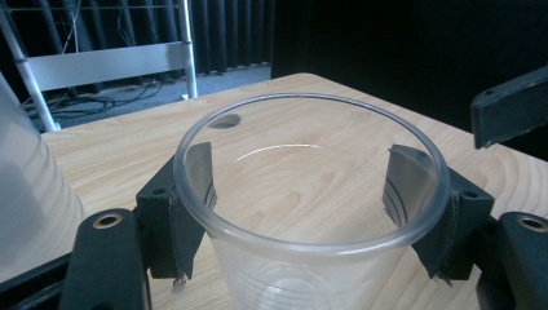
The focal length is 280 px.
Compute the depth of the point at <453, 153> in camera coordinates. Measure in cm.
Close to 33.5 centimetres.

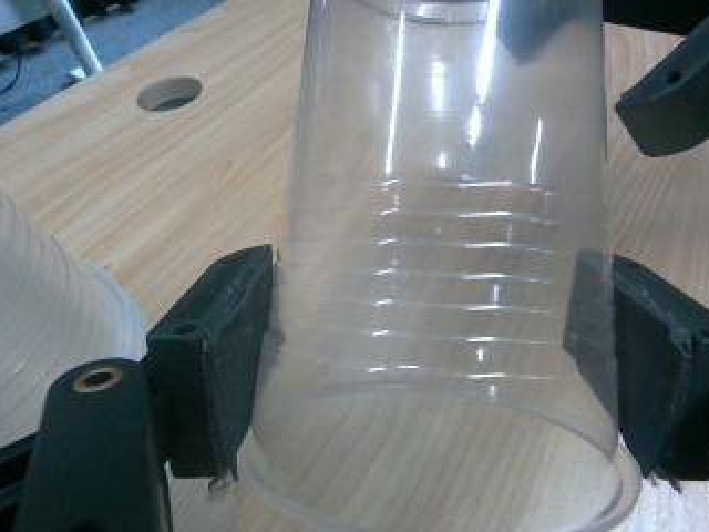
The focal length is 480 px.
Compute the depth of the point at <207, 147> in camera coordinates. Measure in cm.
Close to 32.4 centimetres.

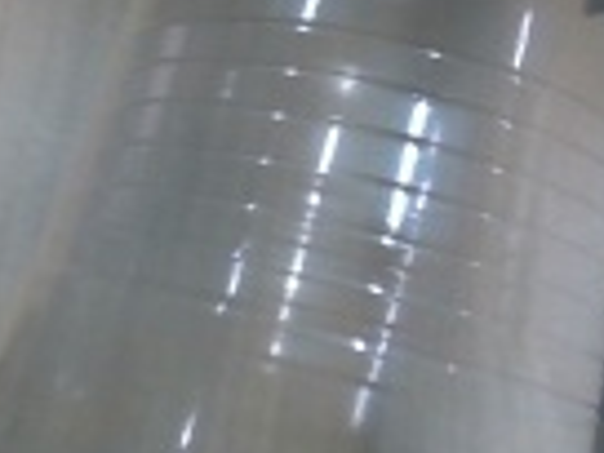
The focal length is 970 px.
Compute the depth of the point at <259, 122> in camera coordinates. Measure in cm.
Close to 10.5 centimetres.

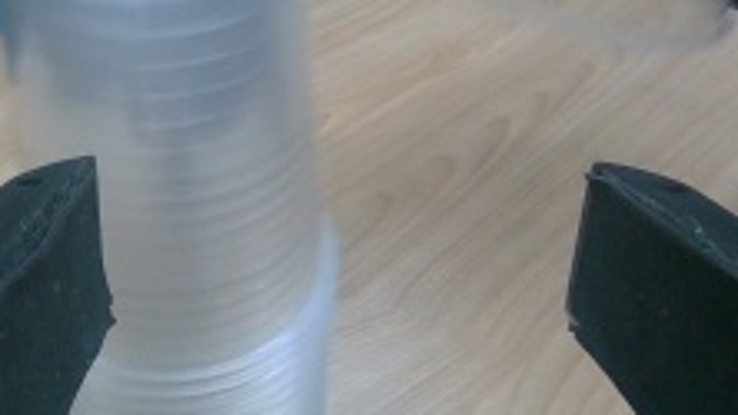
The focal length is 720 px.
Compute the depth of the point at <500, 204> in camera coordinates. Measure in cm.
Close to 33.0 centimetres.

